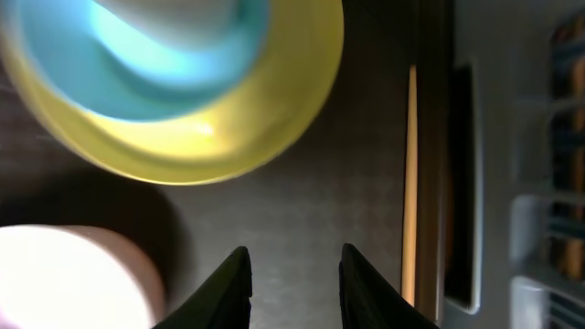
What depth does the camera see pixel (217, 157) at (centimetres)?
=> ~18.0 cm
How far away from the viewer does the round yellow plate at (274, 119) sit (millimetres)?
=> ~180 mm
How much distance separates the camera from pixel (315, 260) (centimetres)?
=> ~19.4 cm
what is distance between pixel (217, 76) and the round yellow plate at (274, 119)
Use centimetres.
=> ~4.2 cm
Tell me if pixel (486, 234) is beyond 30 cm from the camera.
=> no
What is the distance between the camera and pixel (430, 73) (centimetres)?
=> ~18.8 cm
